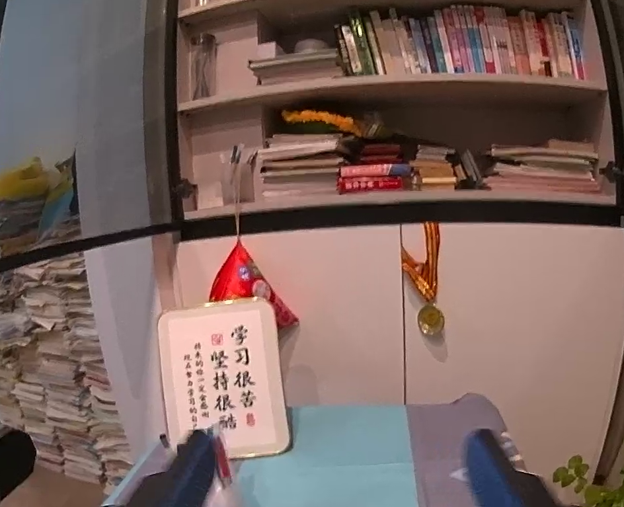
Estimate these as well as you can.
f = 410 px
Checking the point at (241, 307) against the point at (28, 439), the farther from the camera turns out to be the point at (241, 307).
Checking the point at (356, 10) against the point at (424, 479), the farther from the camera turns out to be the point at (356, 10).
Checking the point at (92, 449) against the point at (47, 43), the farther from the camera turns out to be the point at (92, 449).
